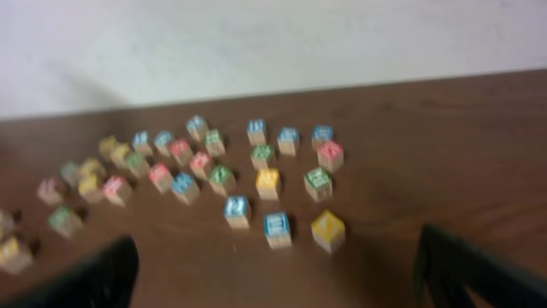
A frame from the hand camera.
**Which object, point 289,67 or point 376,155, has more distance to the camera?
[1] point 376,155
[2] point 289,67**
[2]

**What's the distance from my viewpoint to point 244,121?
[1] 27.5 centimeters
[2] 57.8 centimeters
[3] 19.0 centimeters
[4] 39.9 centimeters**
[2]

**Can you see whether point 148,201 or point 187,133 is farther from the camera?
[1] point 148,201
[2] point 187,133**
[2]

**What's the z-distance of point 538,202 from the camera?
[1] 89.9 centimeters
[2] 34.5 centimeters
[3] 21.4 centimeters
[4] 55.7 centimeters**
[2]

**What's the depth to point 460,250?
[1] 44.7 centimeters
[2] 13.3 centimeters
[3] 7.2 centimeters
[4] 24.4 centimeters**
[3]

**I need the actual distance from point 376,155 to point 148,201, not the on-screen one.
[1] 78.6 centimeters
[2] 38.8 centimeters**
[2]

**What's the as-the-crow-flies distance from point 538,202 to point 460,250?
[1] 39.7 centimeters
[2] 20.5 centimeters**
[1]

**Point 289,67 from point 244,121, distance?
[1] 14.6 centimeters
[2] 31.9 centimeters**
[1]

